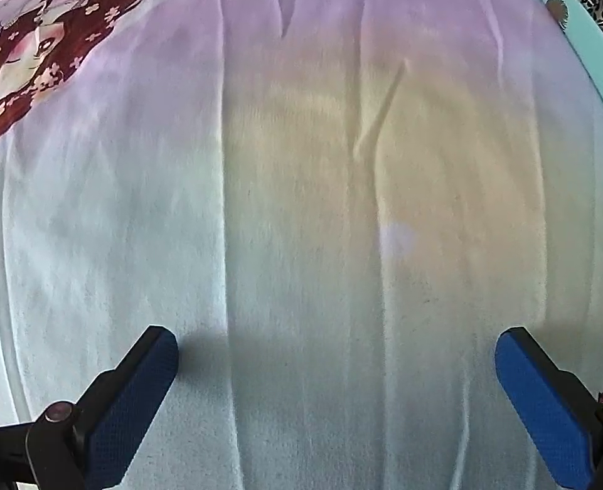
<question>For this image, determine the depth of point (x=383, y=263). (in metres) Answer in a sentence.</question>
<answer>From the viewpoint of this photo, point (x=383, y=263) is 0.125 m away.</answer>
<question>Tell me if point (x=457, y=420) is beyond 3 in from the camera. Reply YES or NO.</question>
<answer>YES</answer>
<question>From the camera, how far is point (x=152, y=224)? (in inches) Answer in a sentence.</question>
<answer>The camera is separated from point (x=152, y=224) by 5.5 in.</answer>
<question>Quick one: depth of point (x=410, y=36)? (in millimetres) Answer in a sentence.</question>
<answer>The camera sees point (x=410, y=36) at a depth of 172 mm.</answer>
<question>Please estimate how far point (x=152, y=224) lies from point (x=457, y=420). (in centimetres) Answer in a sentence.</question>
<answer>Measured point to point, point (x=152, y=224) and point (x=457, y=420) are 12.6 cm apart.</answer>
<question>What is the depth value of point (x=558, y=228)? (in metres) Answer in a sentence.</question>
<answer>Point (x=558, y=228) sits 0.122 m from the camera.</answer>
